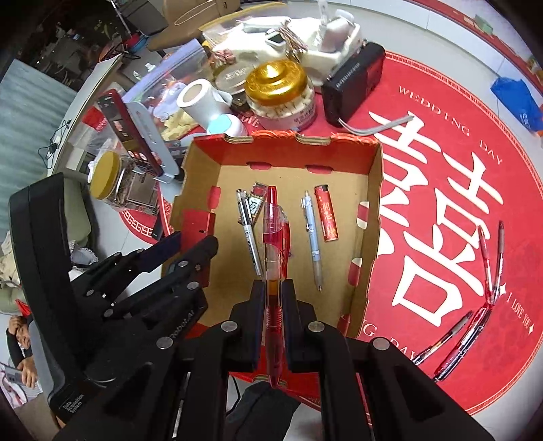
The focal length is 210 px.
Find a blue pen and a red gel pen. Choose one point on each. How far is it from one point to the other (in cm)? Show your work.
Blue pen: pixel (306, 203), depth ~ 27.7 cm
Red gel pen: pixel (276, 233), depth ~ 11.8 cm
Gap across the image ~ 5.8 cm
Depth gap = 27.7 - 11.8 = 15.9 cm
Straight-line distance = sqrt(gap across the image**2 + depth gap**2) = sqrt(5.8**2 + 15.9**2) = 16.9 cm
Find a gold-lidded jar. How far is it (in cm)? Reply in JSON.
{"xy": [280, 91], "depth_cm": 22.4}
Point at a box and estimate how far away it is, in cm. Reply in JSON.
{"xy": [295, 163], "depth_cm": 28.1}
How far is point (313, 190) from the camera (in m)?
0.285
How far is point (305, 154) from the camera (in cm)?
25.1
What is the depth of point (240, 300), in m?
0.297
